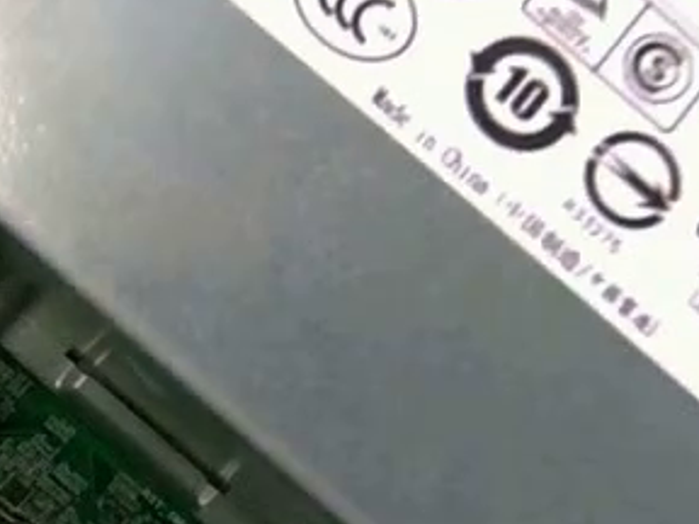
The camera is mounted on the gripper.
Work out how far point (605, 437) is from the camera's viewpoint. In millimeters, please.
I'd estimate 58 mm.
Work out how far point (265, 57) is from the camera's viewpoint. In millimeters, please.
Roughly 56 mm from the viewpoint.
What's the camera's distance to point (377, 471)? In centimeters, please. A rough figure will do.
That's 5 cm.
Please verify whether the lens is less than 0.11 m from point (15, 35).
yes
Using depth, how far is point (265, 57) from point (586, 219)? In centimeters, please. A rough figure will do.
Close to 2 cm.
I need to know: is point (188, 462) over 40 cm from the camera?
no
